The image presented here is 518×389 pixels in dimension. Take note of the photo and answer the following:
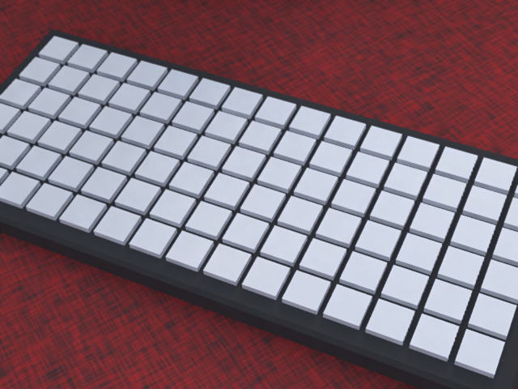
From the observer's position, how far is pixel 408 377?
0.36 metres

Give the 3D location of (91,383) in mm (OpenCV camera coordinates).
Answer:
(-71, 80, 371)

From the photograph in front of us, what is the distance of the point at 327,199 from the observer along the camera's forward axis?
40.9 centimetres

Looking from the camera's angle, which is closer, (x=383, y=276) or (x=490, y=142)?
(x=383, y=276)

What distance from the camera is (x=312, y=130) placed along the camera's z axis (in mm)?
436

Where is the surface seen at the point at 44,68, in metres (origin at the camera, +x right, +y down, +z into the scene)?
(-0.117, -0.069, 0.476)

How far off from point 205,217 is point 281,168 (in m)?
0.05

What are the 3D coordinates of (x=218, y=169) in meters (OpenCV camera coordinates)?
(-0.020, -0.012, 0.426)

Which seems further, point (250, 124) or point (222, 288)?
point (250, 124)

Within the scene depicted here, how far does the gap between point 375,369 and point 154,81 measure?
197 millimetres

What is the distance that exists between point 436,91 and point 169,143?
0.15m

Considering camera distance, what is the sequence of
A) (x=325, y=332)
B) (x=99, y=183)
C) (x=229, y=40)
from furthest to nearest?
(x=229, y=40)
(x=99, y=183)
(x=325, y=332)

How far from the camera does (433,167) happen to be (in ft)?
1.38

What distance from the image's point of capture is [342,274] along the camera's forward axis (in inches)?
14.93

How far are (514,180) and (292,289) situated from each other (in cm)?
12.2

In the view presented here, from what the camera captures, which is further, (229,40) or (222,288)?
(229,40)

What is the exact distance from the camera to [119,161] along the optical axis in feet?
1.41

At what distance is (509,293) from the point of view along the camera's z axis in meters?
0.37

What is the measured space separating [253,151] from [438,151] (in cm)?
9.1

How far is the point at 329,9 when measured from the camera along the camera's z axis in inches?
20.59

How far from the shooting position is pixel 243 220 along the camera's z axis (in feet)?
1.32

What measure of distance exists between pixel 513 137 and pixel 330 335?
0.16m

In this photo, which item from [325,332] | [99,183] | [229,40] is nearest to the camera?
[325,332]
